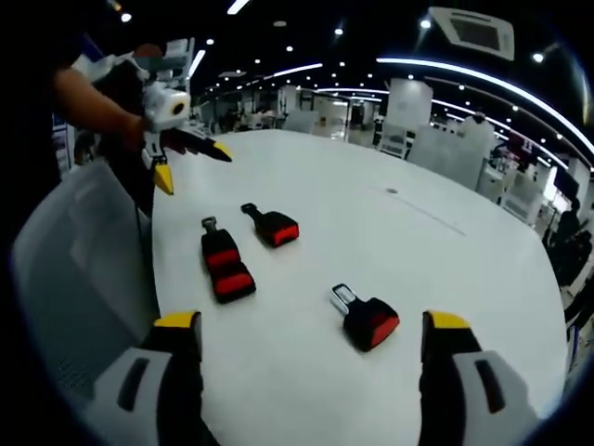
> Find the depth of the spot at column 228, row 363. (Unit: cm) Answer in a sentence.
The depth of the spot at column 228, row 363 is 14.7 centimeters.
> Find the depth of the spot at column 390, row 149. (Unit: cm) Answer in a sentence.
The depth of the spot at column 390, row 149 is 257.2 centimeters.
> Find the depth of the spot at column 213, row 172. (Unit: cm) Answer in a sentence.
The depth of the spot at column 213, row 172 is 60.3 centimeters.
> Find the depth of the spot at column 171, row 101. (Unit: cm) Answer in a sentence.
The depth of the spot at column 171, row 101 is 20.6 centimeters.
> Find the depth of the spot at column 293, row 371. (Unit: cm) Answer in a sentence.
The depth of the spot at column 293, row 371 is 14.9 centimeters.
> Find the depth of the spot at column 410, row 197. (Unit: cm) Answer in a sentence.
The depth of the spot at column 410, row 197 is 51.5 centimeters.
